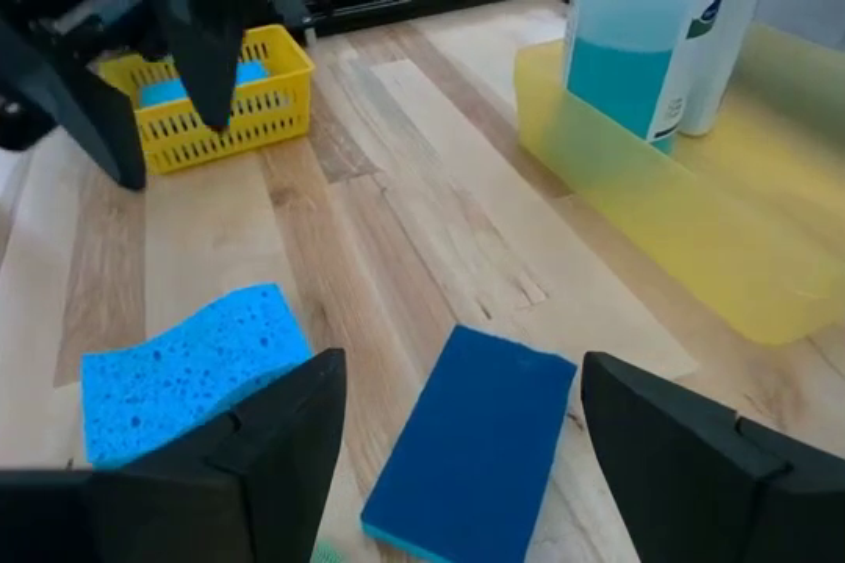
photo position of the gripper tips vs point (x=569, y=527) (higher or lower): higher
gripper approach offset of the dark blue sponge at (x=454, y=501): 60 mm
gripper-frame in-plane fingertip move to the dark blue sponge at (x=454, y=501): right by 3 mm and down by 92 mm
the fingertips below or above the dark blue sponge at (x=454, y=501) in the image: above
